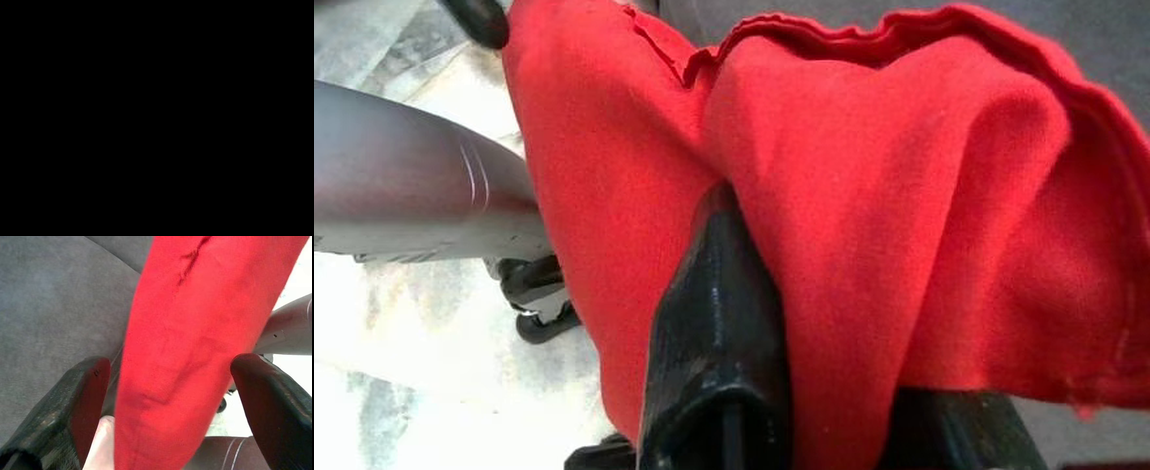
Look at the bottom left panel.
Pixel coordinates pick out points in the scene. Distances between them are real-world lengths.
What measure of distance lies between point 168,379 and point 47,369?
0.284 meters

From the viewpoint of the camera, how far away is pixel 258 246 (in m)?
0.095

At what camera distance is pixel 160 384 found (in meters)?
0.095

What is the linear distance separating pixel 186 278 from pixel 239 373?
0.167 feet

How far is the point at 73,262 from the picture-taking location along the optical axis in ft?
1.249

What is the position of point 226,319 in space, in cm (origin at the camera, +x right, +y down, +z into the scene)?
(3.5, -1.7, 9.9)

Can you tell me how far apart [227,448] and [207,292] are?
0.223 meters

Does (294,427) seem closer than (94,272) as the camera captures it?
Yes

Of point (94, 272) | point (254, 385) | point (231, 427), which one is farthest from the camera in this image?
point (231, 427)

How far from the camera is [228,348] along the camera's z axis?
0.104 m

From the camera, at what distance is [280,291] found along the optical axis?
0.117 m

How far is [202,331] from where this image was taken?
95 mm

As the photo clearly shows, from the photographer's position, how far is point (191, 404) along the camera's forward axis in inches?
4.02

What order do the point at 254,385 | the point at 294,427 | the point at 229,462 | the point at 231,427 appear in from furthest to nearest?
the point at 231,427 → the point at 229,462 → the point at 254,385 → the point at 294,427

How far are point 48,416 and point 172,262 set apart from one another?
0.081m

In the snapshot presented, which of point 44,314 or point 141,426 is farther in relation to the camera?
point 44,314

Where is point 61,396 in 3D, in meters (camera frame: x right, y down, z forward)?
(-0.031, 0.014, 0.064)

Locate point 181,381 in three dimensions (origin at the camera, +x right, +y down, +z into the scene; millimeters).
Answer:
(12, 15, 98)

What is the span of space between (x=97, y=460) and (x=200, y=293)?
1.279 ft

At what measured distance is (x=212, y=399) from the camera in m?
0.110

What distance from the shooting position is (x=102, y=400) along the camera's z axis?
0.305 ft

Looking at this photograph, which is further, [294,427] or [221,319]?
[221,319]
